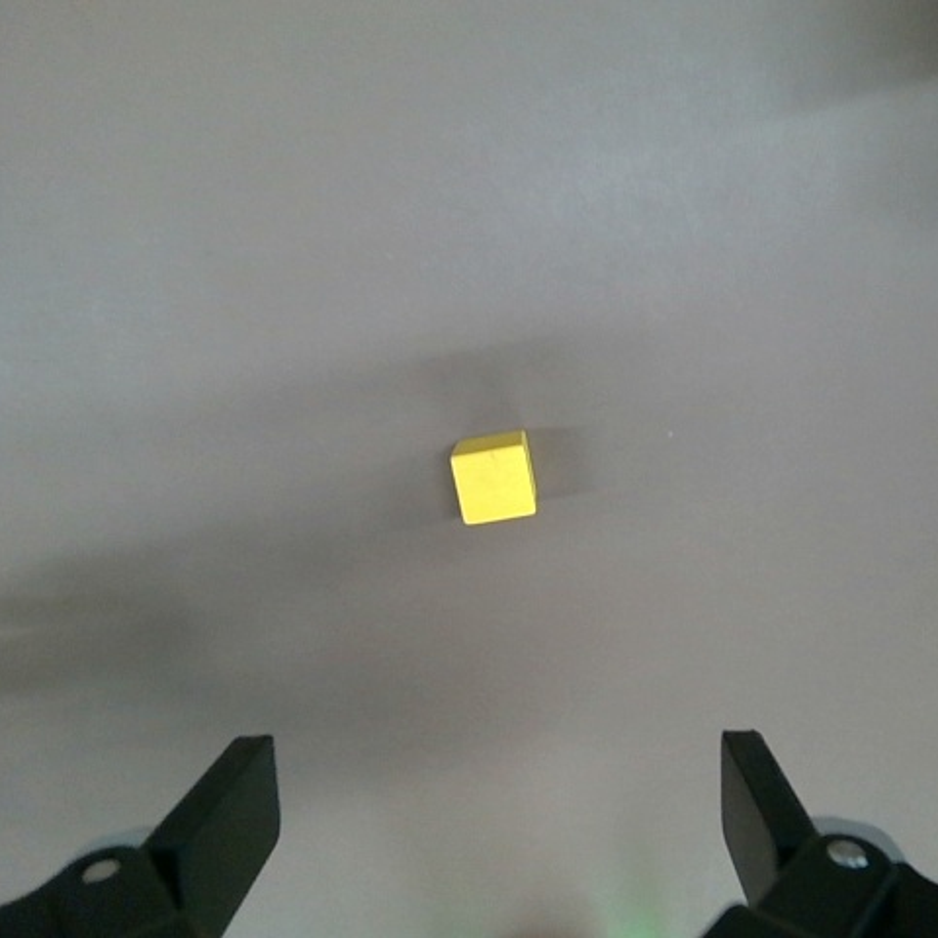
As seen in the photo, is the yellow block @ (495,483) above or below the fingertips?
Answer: above
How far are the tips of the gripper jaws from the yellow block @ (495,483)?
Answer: 344 millimetres
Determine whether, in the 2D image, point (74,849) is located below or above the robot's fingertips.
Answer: below
